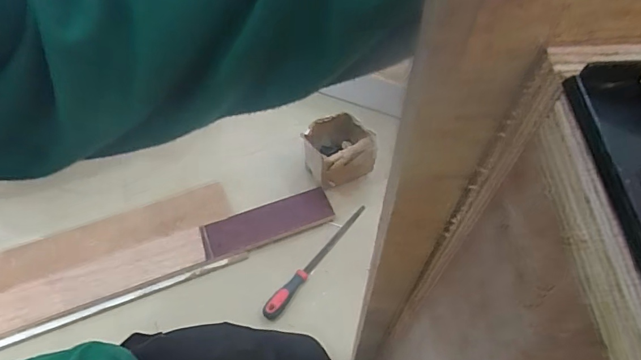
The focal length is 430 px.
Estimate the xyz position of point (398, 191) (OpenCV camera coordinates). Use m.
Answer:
(0.038, 0.006, 0.208)

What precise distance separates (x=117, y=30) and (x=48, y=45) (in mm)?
25

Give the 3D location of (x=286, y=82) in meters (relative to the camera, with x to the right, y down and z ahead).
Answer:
(-0.015, -0.042, 0.183)

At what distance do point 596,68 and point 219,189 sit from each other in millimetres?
869

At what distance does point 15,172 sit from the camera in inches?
7.93

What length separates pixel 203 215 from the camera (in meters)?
0.895

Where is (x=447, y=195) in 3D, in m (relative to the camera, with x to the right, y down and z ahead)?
(0.061, 0.007, 0.205)

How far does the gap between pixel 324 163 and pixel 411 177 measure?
67.4 cm

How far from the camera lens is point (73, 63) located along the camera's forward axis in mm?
167

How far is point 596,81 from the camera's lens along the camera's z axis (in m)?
0.115

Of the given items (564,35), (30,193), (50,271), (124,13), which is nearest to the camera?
(564,35)

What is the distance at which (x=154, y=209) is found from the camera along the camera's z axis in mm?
917

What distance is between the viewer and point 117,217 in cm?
90.5

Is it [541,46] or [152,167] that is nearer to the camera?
[541,46]

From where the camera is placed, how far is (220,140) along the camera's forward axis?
100.5 cm

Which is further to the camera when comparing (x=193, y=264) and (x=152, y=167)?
(x=152, y=167)

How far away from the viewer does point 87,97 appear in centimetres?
17.6

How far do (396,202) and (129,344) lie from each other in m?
0.427

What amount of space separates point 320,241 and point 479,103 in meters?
0.730

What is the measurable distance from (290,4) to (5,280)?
36.36 inches

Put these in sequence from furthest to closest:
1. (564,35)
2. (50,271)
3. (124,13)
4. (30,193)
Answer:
(30,193), (50,271), (124,13), (564,35)

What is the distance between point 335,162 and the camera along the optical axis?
858 millimetres
